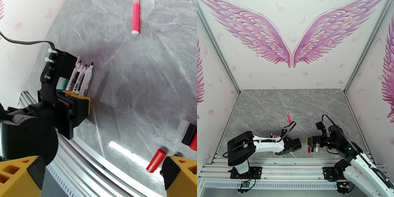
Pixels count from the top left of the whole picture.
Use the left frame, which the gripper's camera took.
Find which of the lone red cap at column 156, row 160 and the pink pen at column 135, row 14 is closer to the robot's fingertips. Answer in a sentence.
Between the lone red cap at column 156, row 160 and the pink pen at column 135, row 14, my fingertips are closest to the lone red cap.

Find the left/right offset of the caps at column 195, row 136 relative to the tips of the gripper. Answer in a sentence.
Laterally, the caps at column 195, row 136 lies away from the gripper tips by 12.8 cm to the right.

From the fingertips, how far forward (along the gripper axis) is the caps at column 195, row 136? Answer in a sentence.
For the fingertips to be even with the caps at column 195, row 136, the arm must advance 5.6 cm.

